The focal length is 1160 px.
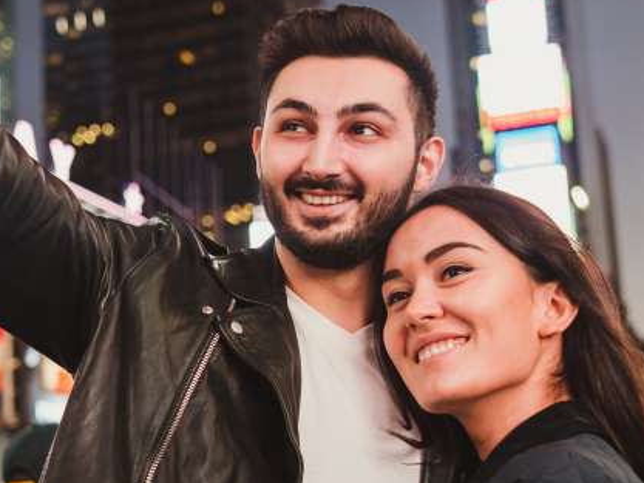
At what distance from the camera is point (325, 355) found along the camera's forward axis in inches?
91.3

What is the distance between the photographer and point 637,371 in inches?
92.5

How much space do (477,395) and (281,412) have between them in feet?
1.24

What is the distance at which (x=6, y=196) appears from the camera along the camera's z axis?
1819mm

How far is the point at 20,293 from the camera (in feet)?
6.37

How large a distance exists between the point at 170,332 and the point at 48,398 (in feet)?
131

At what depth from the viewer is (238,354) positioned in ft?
6.75

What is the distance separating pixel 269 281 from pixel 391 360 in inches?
11.4

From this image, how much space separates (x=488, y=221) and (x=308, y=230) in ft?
1.17

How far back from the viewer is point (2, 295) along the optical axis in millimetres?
1915

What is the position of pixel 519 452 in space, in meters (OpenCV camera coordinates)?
(0.35, 0.38, 2.05)

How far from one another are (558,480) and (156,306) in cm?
75

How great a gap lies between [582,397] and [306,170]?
28.0 inches

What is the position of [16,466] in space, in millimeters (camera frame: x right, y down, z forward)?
(-1569, 1157, 5848)

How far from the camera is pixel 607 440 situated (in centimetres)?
221

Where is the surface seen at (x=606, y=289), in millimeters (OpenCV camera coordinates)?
(590, 101, 2431)

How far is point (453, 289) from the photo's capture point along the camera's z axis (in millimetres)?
2201

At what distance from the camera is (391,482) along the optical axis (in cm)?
220
